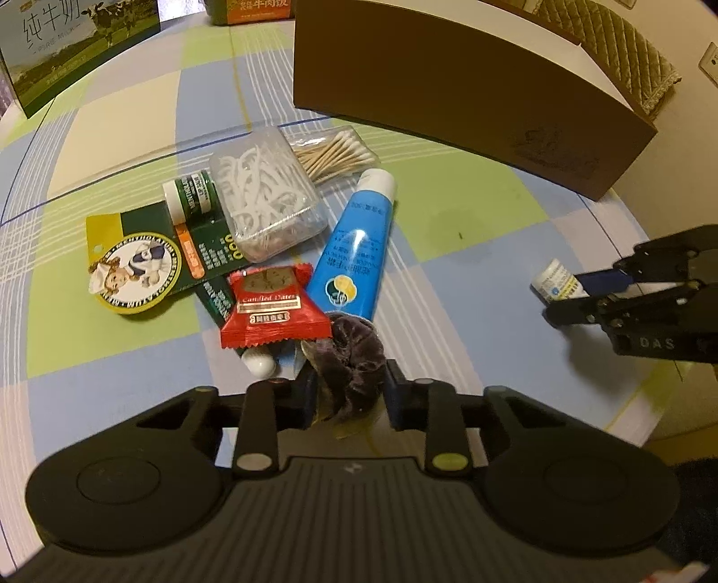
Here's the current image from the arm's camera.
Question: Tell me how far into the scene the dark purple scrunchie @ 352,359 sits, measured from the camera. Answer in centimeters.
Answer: 14.5 cm

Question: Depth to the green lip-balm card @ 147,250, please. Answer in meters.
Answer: 0.192 m

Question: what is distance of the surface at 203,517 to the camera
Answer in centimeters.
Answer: 4.2 cm

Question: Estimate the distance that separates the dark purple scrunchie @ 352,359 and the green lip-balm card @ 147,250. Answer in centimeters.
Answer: 15.5 cm

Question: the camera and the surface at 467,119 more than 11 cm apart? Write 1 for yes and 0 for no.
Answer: 1

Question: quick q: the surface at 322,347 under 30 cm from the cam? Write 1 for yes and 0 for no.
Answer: 1

